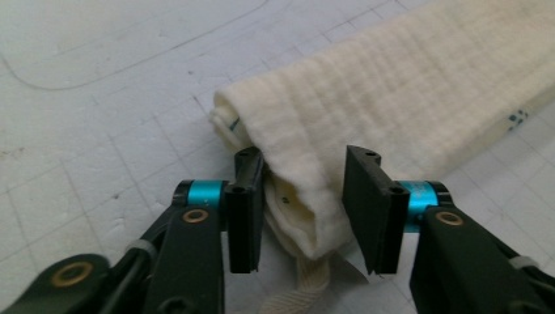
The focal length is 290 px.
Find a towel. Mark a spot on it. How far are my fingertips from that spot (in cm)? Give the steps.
Where the fingertips would meet: at (301, 175), depth ≈ 11.4 cm
Towel: at (419, 89), depth ≈ 13.0 cm
Forward = object depth − fingertip depth = 13.0 − 11.4 = 1.6 cm
Right of the fingertips ≈ 5.6 cm
Down from the fingertips ≈ -3.8 cm
Distance = √(forward² + right² + down²) = √(1.6² + 5.6² + (-3.8)²) = 7.0 cm
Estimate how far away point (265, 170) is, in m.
0.09
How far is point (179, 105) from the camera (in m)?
0.13
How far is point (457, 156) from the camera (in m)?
0.12
